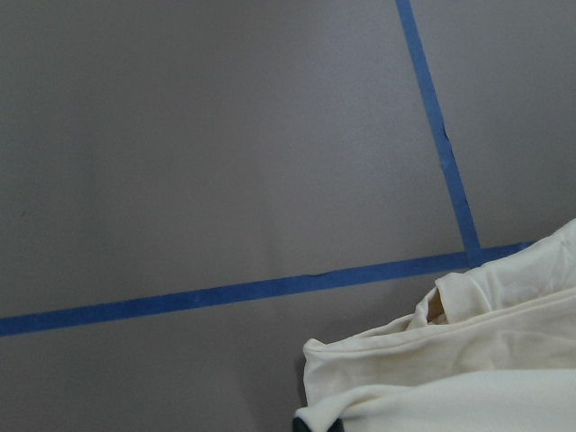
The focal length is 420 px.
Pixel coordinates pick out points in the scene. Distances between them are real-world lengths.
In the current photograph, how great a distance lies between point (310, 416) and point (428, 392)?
0.190 ft

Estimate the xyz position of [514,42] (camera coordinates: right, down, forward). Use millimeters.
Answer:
(159, -124, 294)

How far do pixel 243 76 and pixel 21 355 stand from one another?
215 mm

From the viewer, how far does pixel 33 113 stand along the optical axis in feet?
0.888

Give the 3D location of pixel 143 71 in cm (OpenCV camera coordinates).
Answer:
(-9.7, -9.9, 28.1)

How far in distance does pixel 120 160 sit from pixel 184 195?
0.048m

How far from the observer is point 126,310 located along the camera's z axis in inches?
9.45

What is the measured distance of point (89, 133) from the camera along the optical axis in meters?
0.268

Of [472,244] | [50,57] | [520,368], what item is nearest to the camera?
[520,368]

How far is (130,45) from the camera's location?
286 mm

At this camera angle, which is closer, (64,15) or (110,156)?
(110,156)

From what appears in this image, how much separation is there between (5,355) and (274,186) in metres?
0.180

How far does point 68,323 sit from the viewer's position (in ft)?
0.779

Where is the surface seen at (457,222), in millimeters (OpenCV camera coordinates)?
(105, 3, 259)

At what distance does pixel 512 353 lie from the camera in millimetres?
227

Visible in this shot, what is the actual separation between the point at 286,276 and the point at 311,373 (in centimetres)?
5.5

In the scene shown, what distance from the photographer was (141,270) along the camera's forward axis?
0.246 m

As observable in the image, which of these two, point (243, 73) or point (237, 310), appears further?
point (243, 73)

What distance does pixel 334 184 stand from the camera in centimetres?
26.3

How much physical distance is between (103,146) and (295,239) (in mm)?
136

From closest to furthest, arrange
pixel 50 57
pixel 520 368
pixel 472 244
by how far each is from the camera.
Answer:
pixel 520 368 → pixel 472 244 → pixel 50 57

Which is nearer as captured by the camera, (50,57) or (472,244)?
(472,244)

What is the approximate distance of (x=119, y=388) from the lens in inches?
9.01
